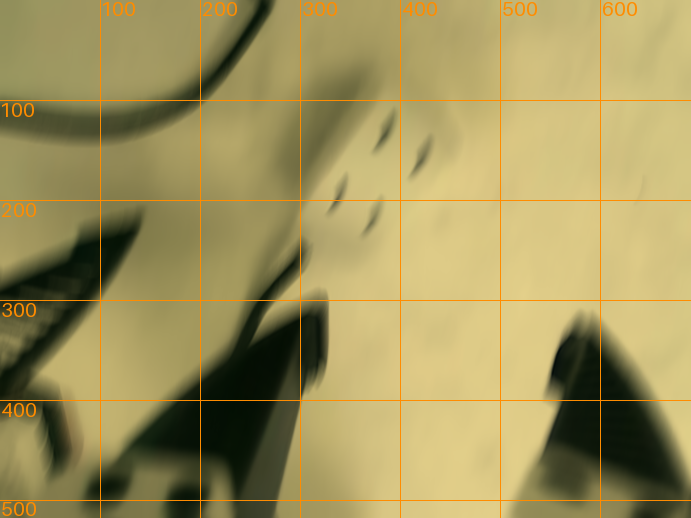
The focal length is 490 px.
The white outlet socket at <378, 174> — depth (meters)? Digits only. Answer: 0.147
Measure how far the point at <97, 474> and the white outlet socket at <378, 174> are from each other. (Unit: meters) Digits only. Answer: 0.105
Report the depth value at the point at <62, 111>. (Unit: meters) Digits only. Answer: 0.144
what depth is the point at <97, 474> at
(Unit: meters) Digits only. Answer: 0.073
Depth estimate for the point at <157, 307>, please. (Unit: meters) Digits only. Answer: 0.175
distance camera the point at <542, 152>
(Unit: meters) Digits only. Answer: 0.145
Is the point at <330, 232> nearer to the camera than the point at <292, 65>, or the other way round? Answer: point at <292, 65>
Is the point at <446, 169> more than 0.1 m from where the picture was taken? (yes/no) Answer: Yes
